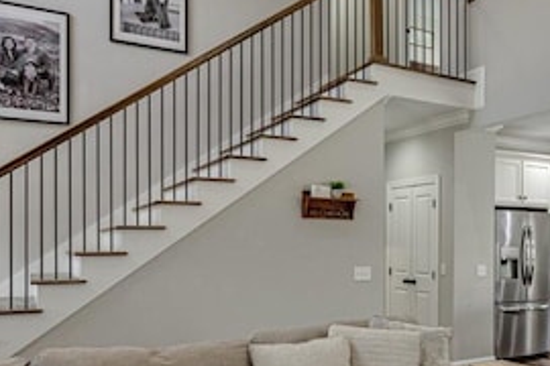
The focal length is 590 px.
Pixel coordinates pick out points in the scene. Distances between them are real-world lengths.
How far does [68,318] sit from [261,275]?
1394 millimetres

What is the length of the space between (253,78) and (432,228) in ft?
7.85

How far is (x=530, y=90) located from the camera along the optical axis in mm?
5208

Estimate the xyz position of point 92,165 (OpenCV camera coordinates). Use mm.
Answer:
(-1443, -108, 5559)

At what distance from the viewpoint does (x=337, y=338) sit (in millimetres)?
3093

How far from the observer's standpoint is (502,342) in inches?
243

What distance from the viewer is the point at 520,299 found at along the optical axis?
6.26 m

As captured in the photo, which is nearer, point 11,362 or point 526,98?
point 11,362

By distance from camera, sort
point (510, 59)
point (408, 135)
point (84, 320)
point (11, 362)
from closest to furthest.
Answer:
point (11, 362) < point (84, 320) < point (510, 59) < point (408, 135)

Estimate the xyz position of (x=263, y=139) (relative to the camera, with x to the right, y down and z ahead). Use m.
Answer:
(-0.05, -0.34, 5.08)

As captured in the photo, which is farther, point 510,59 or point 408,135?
point 408,135

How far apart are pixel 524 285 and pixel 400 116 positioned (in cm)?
239

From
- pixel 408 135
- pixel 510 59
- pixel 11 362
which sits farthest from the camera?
pixel 408 135

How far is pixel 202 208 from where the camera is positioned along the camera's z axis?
15.7 ft

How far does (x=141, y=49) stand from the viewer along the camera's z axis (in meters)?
5.95

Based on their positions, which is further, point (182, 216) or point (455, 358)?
point (455, 358)

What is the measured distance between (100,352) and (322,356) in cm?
101

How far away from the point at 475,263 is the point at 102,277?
12.0 ft

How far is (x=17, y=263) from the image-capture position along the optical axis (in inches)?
206

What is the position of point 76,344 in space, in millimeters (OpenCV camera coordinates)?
(-1307, 1136, 4434)

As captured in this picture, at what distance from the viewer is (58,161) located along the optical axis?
5.48 metres

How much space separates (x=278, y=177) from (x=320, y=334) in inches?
79.4

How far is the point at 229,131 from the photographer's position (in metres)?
6.06
